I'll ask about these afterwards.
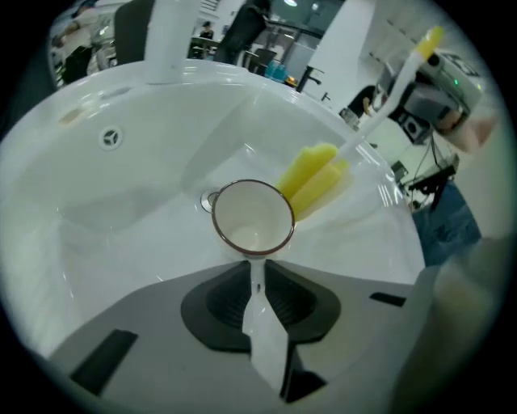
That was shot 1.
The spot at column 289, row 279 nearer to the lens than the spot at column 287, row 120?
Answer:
Yes
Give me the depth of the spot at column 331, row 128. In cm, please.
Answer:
20.4 cm
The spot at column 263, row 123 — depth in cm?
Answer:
25.1 cm
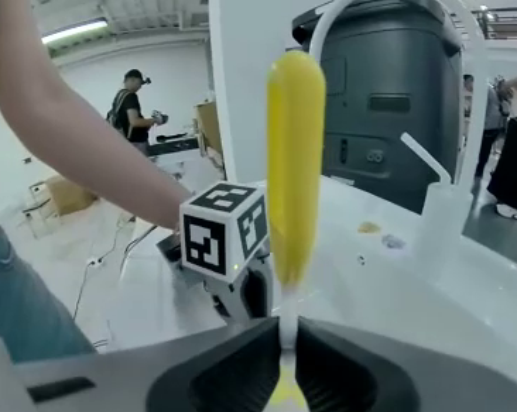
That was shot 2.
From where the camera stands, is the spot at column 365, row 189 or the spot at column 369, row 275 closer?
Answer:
The spot at column 369, row 275
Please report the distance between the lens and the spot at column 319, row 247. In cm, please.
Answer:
41.6 cm
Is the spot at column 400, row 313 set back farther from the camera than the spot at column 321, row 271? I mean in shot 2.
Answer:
No
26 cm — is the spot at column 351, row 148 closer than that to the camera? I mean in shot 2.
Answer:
No
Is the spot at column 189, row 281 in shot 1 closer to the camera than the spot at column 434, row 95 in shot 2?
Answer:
Yes
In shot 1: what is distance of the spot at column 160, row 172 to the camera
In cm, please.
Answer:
15.2 cm
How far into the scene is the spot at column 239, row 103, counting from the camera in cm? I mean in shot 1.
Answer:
20.5 cm
